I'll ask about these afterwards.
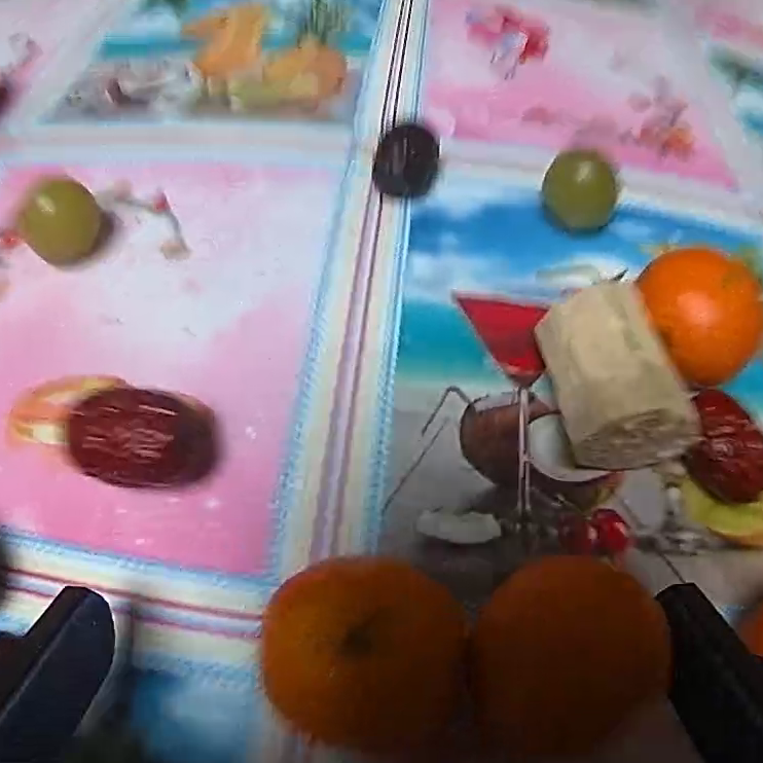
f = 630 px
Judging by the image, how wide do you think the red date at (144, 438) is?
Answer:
0.8 inches
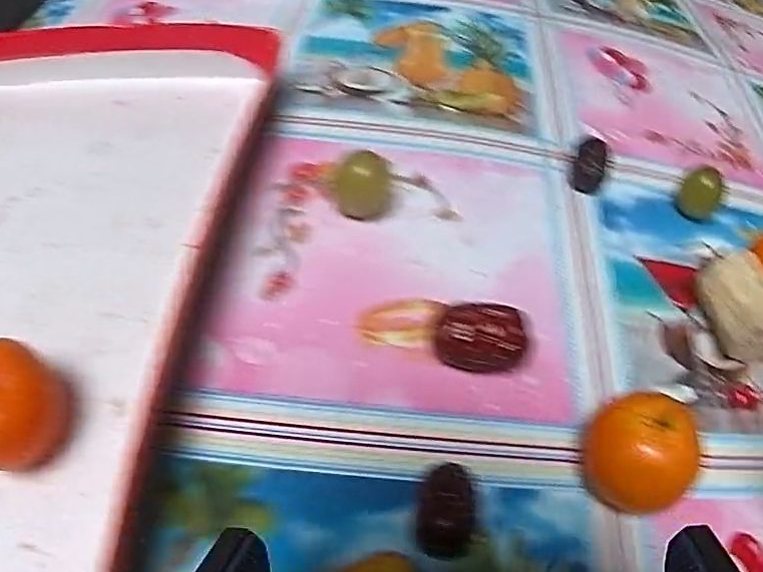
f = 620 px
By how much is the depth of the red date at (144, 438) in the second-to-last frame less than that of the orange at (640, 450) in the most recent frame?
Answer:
1.7 inches
